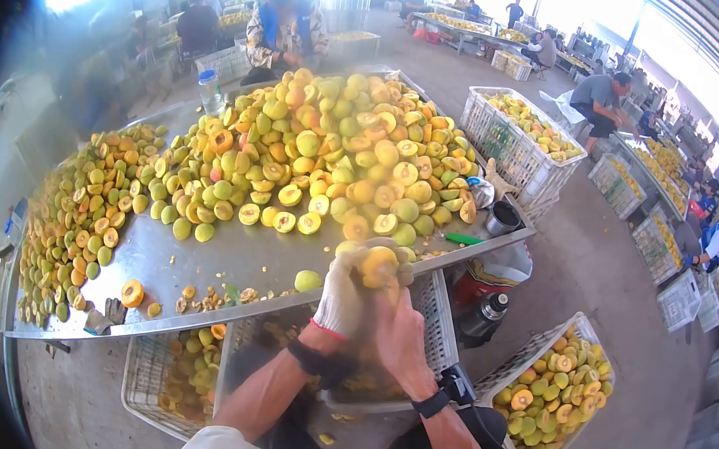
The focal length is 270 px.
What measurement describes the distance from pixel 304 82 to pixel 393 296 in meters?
0.703

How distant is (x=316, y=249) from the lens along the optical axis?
645mm

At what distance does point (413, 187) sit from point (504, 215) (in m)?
0.329

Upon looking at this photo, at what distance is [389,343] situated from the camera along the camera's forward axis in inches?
12.85

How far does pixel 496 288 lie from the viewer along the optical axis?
35.18 inches

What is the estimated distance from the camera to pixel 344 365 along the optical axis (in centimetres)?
33.7

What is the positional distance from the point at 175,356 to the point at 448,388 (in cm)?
92.0

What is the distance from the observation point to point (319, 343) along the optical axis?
0.327 metres

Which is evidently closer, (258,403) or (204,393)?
(258,403)

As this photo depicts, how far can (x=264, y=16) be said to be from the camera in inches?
42.38

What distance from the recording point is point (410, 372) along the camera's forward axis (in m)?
0.319

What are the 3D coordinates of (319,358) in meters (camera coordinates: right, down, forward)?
(-0.057, 0.181, 0.328)

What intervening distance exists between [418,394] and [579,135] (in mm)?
3446

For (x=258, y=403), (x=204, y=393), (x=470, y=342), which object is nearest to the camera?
(x=258, y=403)

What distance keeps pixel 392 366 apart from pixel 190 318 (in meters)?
0.422

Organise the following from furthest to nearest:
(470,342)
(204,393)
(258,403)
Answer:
1. (470,342)
2. (204,393)
3. (258,403)

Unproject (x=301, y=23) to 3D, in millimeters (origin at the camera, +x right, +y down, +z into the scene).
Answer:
(-351, -1132, 1173)

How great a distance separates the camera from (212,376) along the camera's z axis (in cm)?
65.6

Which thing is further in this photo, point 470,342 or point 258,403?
point 470,342

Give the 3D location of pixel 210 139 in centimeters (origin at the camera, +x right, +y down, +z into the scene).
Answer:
(-46.8, -26.7, 71.5)

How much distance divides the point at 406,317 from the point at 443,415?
0.526ft

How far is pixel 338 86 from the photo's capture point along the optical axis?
0.718 m
